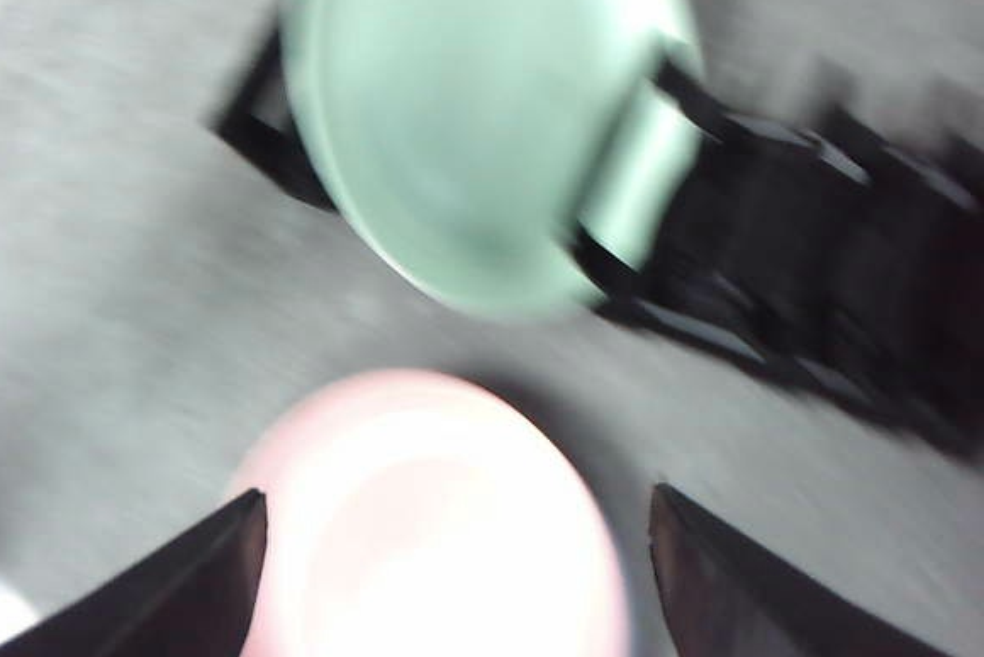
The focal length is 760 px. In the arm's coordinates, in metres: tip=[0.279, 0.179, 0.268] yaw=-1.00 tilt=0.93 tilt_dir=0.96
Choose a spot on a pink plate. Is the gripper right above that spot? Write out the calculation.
Pink plate: at (441, 561)
Spot straight below the gripper: (711, 636)
Error right in the image ≈ -0.119 m
Error up in the image ≈ 0.036 m
Image right, in the arm's axes = (cos(yaw), sin(yaw)) = (cos(-1.00), sin(-1.00)) = (0.540, -0.841)
Image up, in the arm's axes = (-sin(yaw), cos(yaw)) = (0.841, 0.540)
Move = error right * image right + error up * image up = -0.119 * (0.540, -0.841) + 0.036 * (0.841, 0.540) = (-0.034, 0.120) m
Goal = tip + move = (0.279, 0.179) + (-0.034, 0.120) = (0.245, 0.299) m
Distance to move = sqrt((-0.034)^2 + 0.120^2) = 0.125 m
Lined up (within 0.02 m)? 0.125 >= 0.02, so no
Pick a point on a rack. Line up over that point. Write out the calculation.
Rack: at (815, 280)
Spot straight below the gripper: (711, 636)
Error right in the image ≈ 0.065 m
Error up in the image ≈ 0.133 m
Image right, in the arm's axes = (cos(yaw), sin(yaw)) = (cos(-1.00), sin(-1.00)) = (0.540, -0.841)
Image up, in the arm's axes = (-sin(yaw), cos(yaw)) = (0.841, 0.540)
Move = error right * image right + error up * image up = 0.065 * (0.540, -0.841) + 0.133 * (0.841, 0.540) = (0.147, 0.017) m
Goal = tip + move = (0.279, 0.179) + (0.147, 0.017) = (0.426, 0.196) m
Distance to move = sqrt(0.147^2 + 0.017^2) = 0.148 m
Lined up before moving (within 0.02 m)? 0.148 >= 0.02, so no
